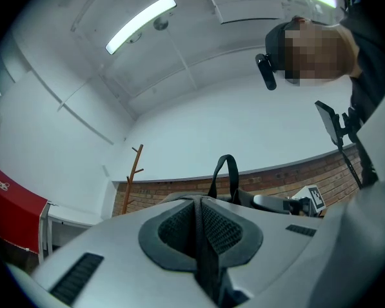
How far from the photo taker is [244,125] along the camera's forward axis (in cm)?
87.7

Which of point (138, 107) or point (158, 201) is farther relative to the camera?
point (138, 107)

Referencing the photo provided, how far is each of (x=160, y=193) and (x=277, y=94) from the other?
6.252 ft

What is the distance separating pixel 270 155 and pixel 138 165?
5.064 feet

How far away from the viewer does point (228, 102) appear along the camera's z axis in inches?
44.53

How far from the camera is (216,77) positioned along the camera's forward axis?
1.441 m

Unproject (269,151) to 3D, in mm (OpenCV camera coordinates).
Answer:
(624, -13, 653)

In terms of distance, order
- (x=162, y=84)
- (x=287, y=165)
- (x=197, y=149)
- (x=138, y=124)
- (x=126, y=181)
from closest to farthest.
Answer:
(x=287, y=165)
(x=197, y=149)
(x=126, y=181)
(x=162, y=84)
(x=138, y=124)

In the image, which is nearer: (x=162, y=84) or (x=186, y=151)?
(x=186, y=151)

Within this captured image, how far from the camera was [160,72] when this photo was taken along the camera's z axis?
1.471m

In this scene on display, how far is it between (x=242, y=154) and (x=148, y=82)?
2193 millimetres

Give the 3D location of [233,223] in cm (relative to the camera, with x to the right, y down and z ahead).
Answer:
(2.9, 5.1, 5.8)

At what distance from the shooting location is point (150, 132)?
1566mm

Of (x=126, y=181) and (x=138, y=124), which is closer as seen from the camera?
(x=126, y=181)

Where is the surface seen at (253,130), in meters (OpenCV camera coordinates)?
(0.571, -0.219, 0.806)

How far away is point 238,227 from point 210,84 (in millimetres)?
2062

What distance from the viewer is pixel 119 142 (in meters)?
1.828

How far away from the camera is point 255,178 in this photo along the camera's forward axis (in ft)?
2.400

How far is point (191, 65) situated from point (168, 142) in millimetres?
1393

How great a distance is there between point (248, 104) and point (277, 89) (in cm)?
56.9

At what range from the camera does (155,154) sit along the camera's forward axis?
4.035ft

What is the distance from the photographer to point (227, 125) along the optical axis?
0.960 m

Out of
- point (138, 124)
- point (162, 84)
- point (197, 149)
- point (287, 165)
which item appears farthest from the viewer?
point (138, 124)
